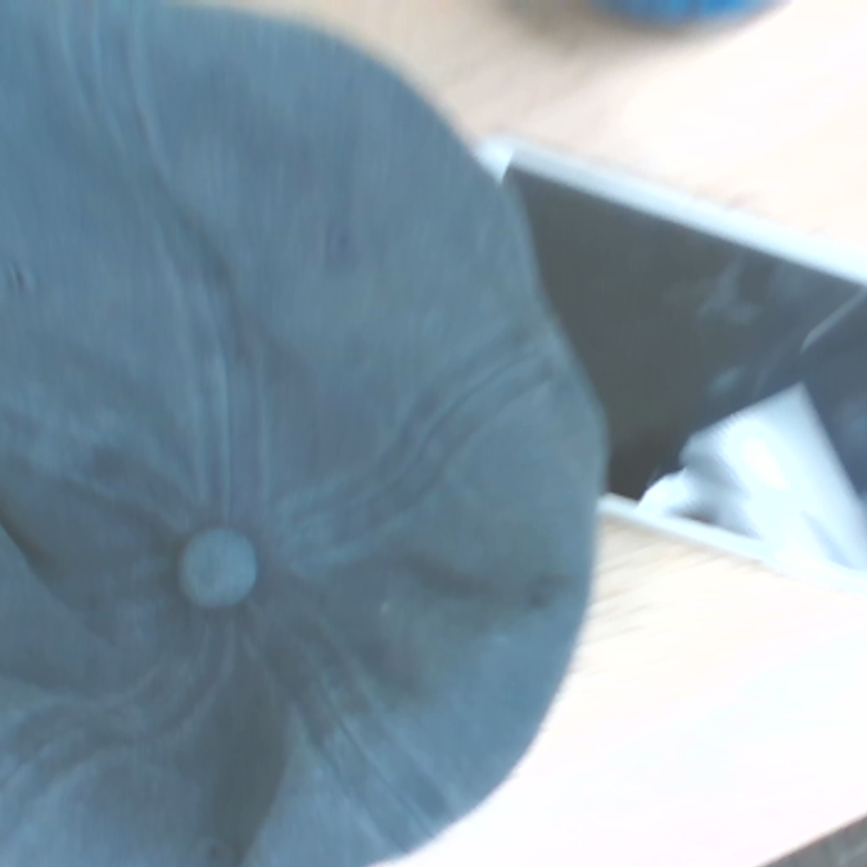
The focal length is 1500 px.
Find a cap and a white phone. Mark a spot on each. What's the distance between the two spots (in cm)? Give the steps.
Cap: at (189, 444), depth ≈ 30.5 cm
White phone: at (801, 390), depth ≈ 31.3 cm
Offset in the image plane ≈ 12.6 cm
Depth offset = 31.3 - 30.5 = 0.8 cm
Distance = √(offset in the image plane² + depth offset²) = √(12.6² + 0.8²) = 12.6 cm
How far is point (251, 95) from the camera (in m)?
0.274
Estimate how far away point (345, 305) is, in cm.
28.1
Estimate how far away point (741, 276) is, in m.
0.312
